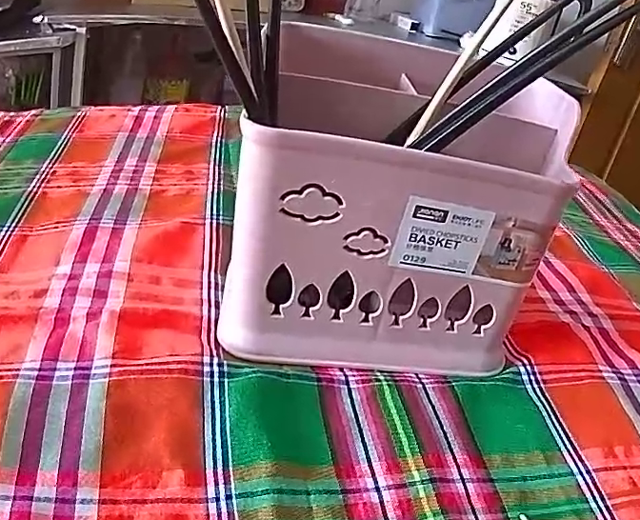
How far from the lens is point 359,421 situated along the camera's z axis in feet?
0.80

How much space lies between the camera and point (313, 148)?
0.742ft

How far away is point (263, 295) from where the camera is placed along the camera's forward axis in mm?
264

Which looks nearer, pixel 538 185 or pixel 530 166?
pixel 538 185

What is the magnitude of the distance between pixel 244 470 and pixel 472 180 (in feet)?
0.48

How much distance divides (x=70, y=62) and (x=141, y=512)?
108.9 cm

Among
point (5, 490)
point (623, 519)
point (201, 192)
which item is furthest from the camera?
point (201, 192)

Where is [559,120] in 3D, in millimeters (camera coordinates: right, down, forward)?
(113, -74, 269)

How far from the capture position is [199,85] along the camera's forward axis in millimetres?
1450

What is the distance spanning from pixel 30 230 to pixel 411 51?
0.25 meters

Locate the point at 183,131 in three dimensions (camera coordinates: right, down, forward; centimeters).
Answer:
(-12.6, -11.9, 51.5)

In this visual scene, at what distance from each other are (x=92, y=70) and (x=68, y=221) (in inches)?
39.75

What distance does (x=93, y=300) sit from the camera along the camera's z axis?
28.8 centimetres

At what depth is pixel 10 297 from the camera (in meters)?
0.28

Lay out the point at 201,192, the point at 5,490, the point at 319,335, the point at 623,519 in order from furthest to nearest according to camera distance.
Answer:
the point at 201,192 > the point at 319,335 > the point at 623,519 > the point at 5,490

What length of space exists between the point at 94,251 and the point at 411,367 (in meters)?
0.19

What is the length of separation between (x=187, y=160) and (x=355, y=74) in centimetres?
20.5

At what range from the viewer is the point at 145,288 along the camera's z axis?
0.30m

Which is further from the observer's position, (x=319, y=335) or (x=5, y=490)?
(x=319, y=335)

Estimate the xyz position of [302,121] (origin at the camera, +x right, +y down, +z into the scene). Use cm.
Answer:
(-1.0, -6.4, 26.5)

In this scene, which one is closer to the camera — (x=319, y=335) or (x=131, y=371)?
(x=131, y=371)

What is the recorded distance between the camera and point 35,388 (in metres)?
0.23

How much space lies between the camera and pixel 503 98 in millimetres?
215
